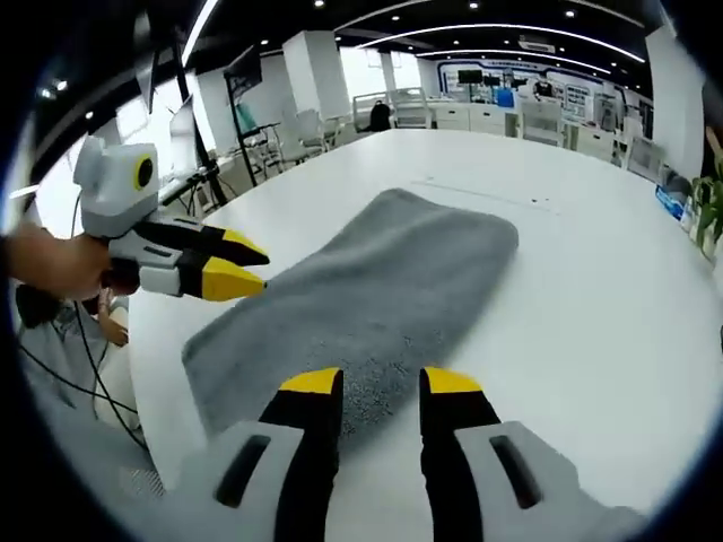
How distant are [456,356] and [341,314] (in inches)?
4.24

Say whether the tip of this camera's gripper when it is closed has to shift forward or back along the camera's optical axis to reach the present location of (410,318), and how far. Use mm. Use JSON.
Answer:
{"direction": "forward", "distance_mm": 72}

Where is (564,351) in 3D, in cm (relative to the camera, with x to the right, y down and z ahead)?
(16.1, 7.4, 14.3)

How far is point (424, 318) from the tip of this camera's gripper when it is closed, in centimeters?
7.9

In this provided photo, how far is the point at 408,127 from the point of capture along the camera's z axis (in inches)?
106.52

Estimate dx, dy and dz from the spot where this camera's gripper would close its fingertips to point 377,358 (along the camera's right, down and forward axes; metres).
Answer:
(-0.008, 0.017, 0.045)

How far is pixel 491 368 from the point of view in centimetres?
15.4

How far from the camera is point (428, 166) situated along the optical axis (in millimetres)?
517

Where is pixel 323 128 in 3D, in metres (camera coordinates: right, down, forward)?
(-0.780, -2.129, 3.239)

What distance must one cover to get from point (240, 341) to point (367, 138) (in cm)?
98.3

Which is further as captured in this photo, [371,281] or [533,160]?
[533,160]

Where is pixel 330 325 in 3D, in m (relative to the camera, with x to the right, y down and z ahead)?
(-0.039, 0.055, 0.206)

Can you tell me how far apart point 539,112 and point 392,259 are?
2742 millimetres

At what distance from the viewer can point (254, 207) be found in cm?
50.5

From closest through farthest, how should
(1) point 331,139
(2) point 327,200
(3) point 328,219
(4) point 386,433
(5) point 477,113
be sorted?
1. (4) point 386,433
2. (3) point 328,219
3. (2) point 327,200
4. (5) point 477,113
5. (1) point 331,139

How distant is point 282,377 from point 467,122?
2.96 metres

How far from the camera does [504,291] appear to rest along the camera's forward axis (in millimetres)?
208

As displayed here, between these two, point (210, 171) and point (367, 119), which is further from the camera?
point (367, 119)

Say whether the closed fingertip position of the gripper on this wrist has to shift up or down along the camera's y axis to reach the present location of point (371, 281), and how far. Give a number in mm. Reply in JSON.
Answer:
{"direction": "up", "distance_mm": 38}

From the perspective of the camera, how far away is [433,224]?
27.8cm

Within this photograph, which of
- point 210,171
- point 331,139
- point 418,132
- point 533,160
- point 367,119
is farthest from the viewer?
point 331,139

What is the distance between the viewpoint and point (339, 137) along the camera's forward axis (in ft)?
10.75

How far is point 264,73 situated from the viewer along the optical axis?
341.5 cm

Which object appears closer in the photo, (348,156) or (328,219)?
(328,219)

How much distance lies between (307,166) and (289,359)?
2.212 feet

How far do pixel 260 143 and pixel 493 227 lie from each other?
242.6 centimetres

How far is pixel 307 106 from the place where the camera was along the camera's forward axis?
3816 millimetres
